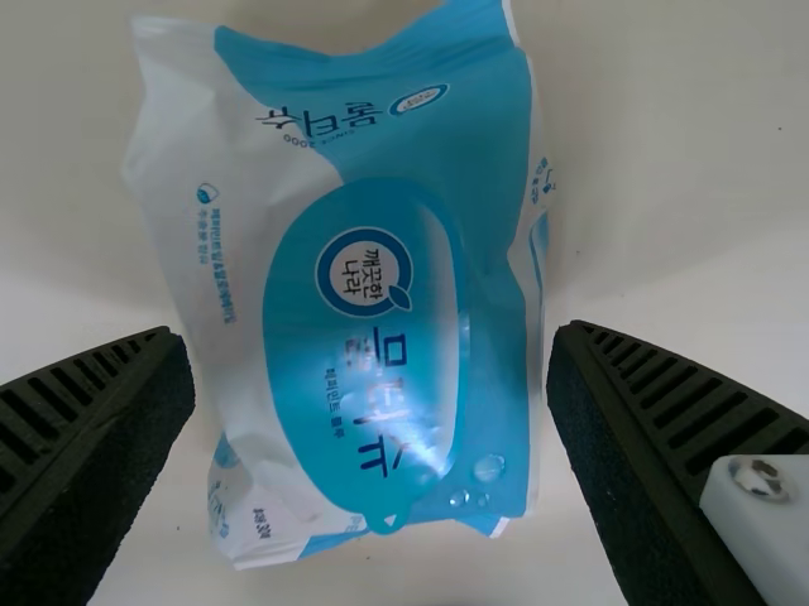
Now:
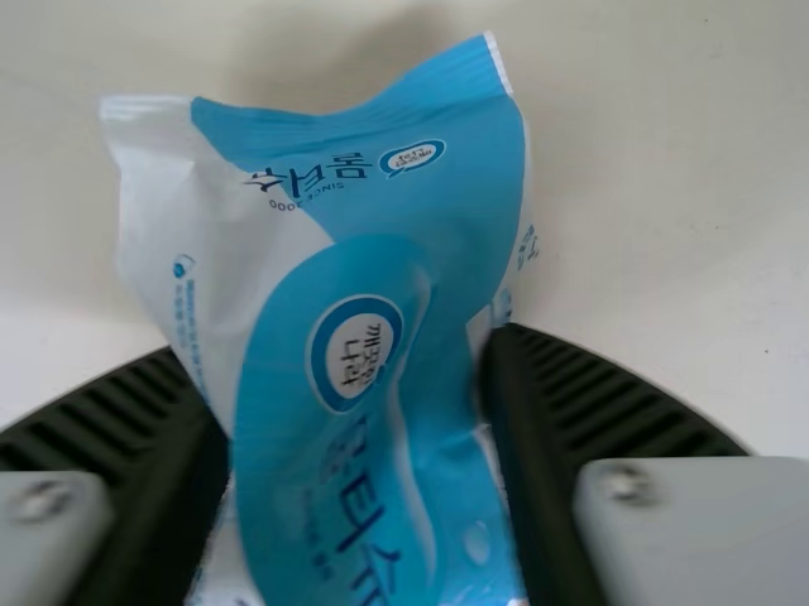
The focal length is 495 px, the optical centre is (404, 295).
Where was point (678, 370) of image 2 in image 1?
[668, 142]
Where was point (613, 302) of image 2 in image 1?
[605, 56]
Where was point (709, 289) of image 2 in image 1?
[710, 45]
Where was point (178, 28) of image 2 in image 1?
out of view
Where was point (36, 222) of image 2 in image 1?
out of view
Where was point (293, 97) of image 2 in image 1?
out of view
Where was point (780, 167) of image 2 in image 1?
out of view
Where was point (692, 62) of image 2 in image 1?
out of view
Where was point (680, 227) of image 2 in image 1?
out of view
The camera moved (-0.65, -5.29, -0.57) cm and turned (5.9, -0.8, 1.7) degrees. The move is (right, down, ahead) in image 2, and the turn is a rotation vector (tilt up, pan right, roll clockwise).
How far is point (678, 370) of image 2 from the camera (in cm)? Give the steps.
Match in image 1: (668, 142)
Lens distortion: small
Without the rotation = (668, 142) rotated by (-5.9, 0.8, -1.7) degrees = (666, 188)
Shift in y = 188 − 370 = -182 px
Pixels from centre = 188 − 295 = -107 px
Depth = (focal length × move down − pixels from centre × move ahead) ÷ shift = (495 × (-5.29) − (-107) × (-0.57)) ÷ (-182) = (-2618.55 − 60.99) ÷ (-182) = -2679.54 ÷ (-182) = 14.7 cm
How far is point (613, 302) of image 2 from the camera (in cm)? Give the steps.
Match in image 1: (605, 56)
Lens distortion: small
Without the rotation = (605, 56) rotated by (-5.9, 0.8, -1.7) degrees = (598, 109)
Shift in y = 109 − 302 = -193 px
Pixels from centre = 109 − 295 = -186 px
Depth = (focal length × move down − pixels from centre × move ahead) ÷ shift = (495 × (-5.29) − (-186) × (-0.57)) ÷ (-193) = (-2618.55 − 106.02) ÷ (-193) = -2724.57 ÷ (-193) = 14.1 cm
